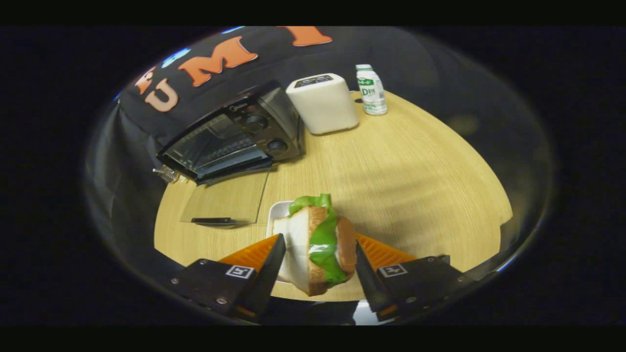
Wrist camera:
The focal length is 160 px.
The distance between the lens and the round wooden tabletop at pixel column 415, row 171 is 0.241 metres.
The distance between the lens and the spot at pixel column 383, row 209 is 0.225 metres.
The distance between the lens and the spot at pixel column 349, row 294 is 0.161 metres.
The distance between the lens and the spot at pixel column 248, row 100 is 0.194 metres.
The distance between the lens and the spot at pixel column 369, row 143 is 0.308 metres.
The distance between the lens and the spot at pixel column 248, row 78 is 0.505 metres.
